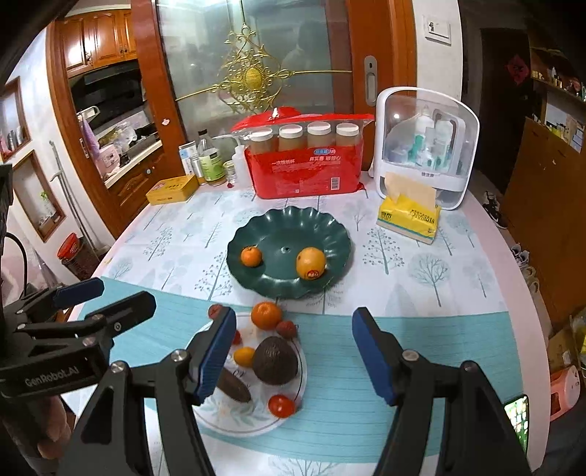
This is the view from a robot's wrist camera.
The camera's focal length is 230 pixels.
What is the distance between the spot at pixel column 325, row 97 and the white flowered plate near column 234, row 417, measured point to point? Answer: ~79.7 cm
Depth to the dark green scalloped plate near column 289, row 220, please. Answer: ~49.8 cm
Need the farther of the spot at pixel column 395, row 150 and the white flowered plate near column 234, row 417 from the camera. Answer: the spot at pixel column 395, row 150
